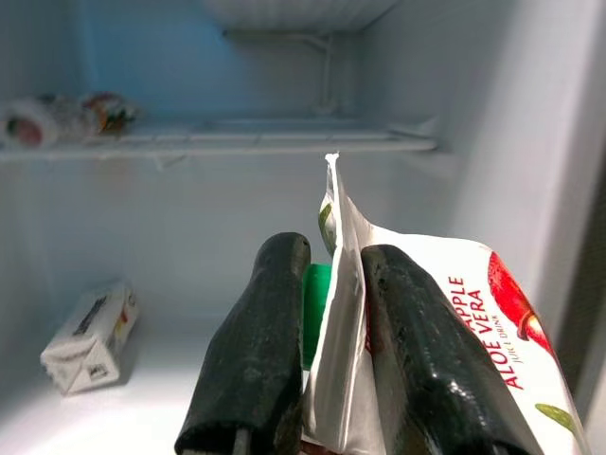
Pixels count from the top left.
<question>Estimate depth: the spot at pixel x=89, y=313. Roughly is fine. Use a full sentence.</question>
<answer>From where the picture was taken, the spot at pixel x=89, y=313 is about 318 mm away.</answer>
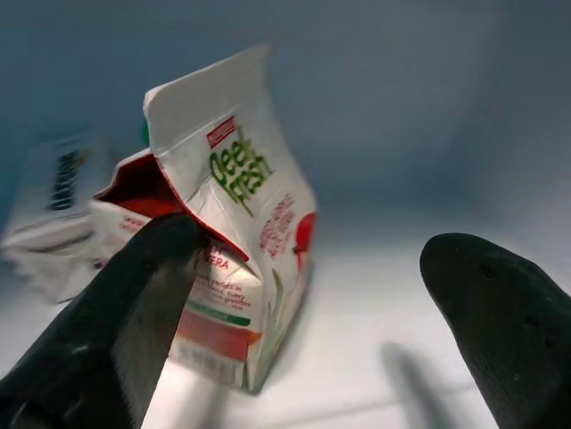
<question>Estimate depth: the spot at pixel x=237, y=161. Roughly is fine. Use a full sentence.</question>
<answer>From where the picture was taken, the spot at pixel x=237, y=161 is about 111 mm away.</answer>
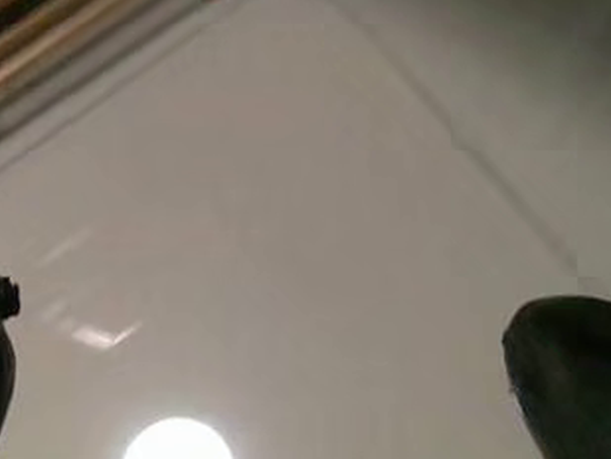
<question>Estimate depth: the spot at pixel x=457, y=171. Roughly is fine. Use a full sentence.</question>
<answer>From where the picture was taken, the spot at pixel x=457, y=171 is about 785 mm away.</answer>
